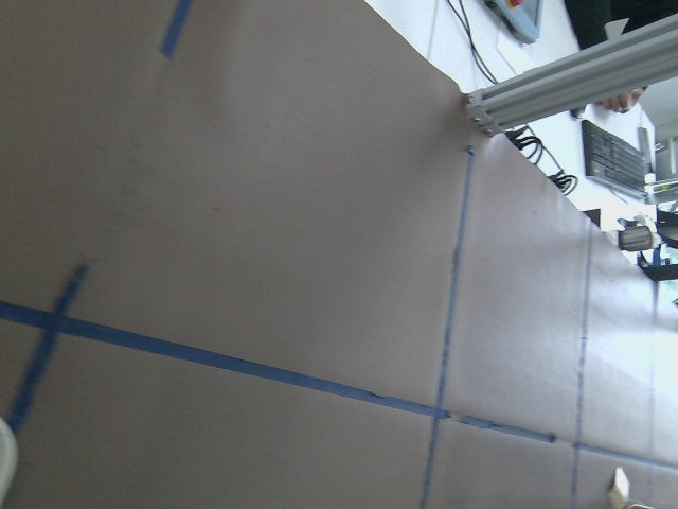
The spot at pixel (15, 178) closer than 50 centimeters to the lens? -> yes
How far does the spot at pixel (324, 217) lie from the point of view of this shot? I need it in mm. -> I'd say 455 millimeters.
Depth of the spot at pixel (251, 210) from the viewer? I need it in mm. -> About 401 millimeters from the camera.
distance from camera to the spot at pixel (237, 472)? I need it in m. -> 0.370 meters from the camera.
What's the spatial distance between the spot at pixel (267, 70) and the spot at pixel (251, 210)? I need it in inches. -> Somewhere around 5.0 inches.
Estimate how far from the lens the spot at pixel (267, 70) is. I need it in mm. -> 426 millimeters, roughly.
